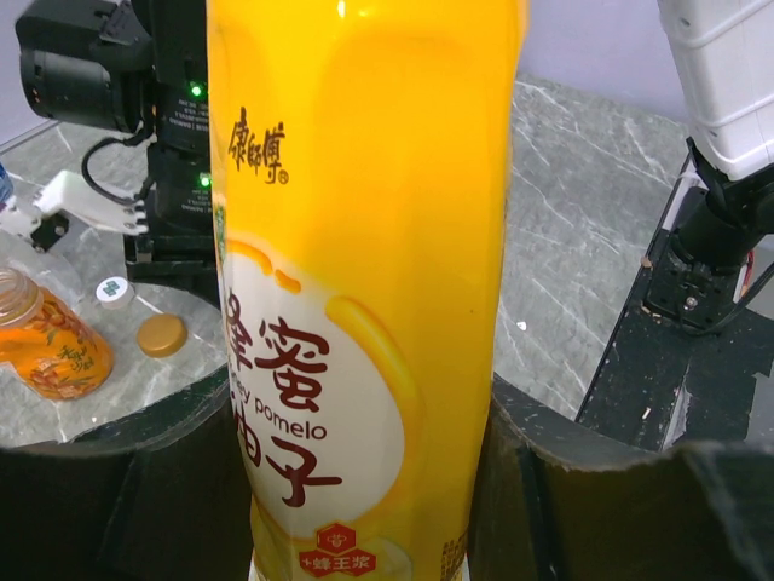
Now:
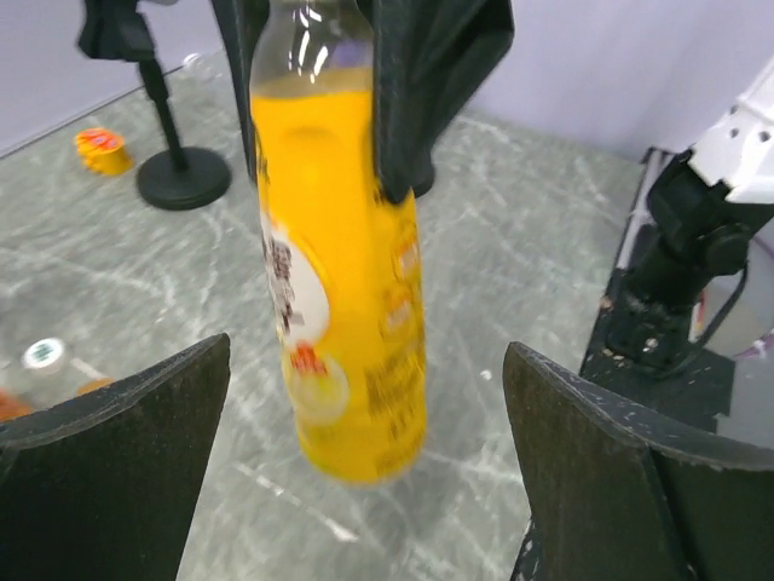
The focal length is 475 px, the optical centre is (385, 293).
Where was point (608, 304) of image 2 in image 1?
[650, 263]
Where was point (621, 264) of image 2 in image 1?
[665, 225]
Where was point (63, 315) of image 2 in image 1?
hidden
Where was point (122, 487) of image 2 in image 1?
on the gripper
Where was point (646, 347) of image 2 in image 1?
[686, 306]
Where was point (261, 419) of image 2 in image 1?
hidden
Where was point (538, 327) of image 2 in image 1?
[577, 283]
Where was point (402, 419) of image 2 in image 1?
hidden
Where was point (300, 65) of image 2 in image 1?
out of view
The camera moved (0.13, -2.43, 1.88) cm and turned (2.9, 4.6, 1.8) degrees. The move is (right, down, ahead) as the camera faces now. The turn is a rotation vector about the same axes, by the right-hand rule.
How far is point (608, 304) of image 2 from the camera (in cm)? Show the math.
Same point in image 1: (650, 263)
Lens distortion: small
Corrected for the turn = (650, 263) rotated by (-2.9, -4.6, -1.8) degrees = (601, 280)
Disparity in y = 280 − 304 = -24 px
Pixels from centre = 280 − 293 = -13 px
Depth = (focal length × move down − pixels from centre × move ahead) / disparity = (475 × (-2.43) − (-13) × 1.88) / (-24) = (-1154.25 − (-24.44)) / (-24) = -1129.81 / (-24) = 47.1 cm
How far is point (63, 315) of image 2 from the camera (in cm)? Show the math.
Same point in image 1: hidden, so can't triangulate
Estimated depth ≈ 43.7 cm
